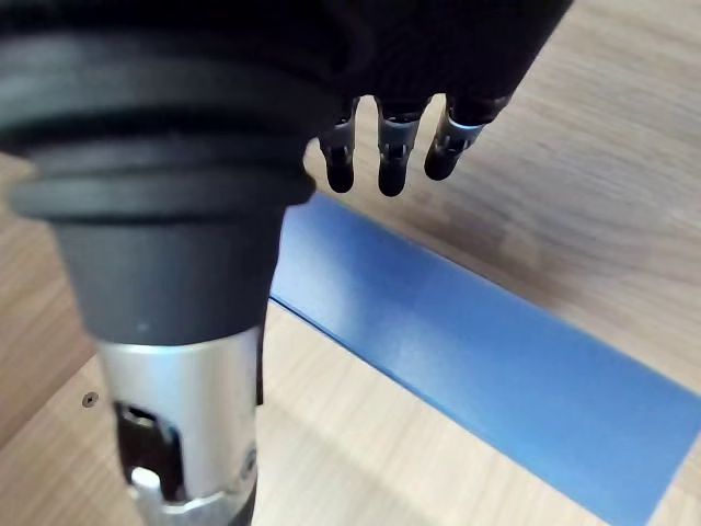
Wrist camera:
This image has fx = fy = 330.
Could you check which is nearer to the camera, the point at (556,432) or the point at (328,217)? the point at (556,432)
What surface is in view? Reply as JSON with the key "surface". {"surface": "light wood-grain"}
If I'm looking through this camera, how far away is the point at (415,350)? ~139 mm
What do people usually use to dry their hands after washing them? A towel
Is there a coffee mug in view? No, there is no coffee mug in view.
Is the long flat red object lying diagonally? Yes, but it's blue, not red.
What's the distance to the blue folder located at (482,361) from the camera position? ~134 mm
